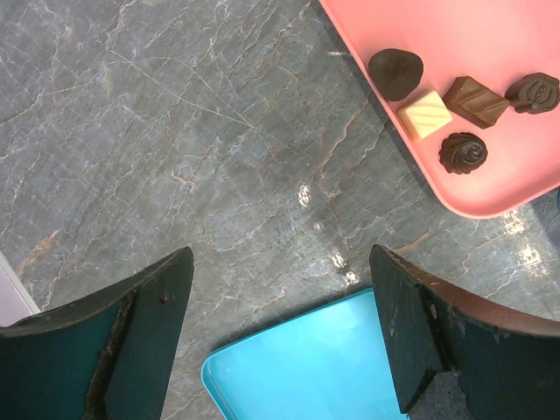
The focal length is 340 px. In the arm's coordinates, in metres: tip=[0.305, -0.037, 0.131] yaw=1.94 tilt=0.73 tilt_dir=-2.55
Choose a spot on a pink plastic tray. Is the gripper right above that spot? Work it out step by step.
Pink plastic tray: pixel (494, 41)
Spot straight below the gripper: (312, 209)
Error right in the picture ≈ 0.118 m
Error up in the picture ≈ 0.115 m
Picture right, in the arm's axes = (cos(yaw), sin(yaw)) = (cos(1.94), sin(1.94)) = (-0.361, 0.933)
Picture up, in the arm's axes = (-sin(yaw), cos(yaw)) = (-0.933, -0.361)
Move = error right × picture right + error up × picture up = 0.118 × (-0.361, 0.933) + 0.115 × (-0.933, -0.361) = (-0.150, 0.069) m
New position = tip + move = (0.305, -0.037) + (-0.150, 0.069) = (0.155, 0.032) m
Distance to move = √((-0.150)² + 0.069²) = 0.165 m
Lined up (within 0.02 m)? 0.165 ≥ 0.02, so no
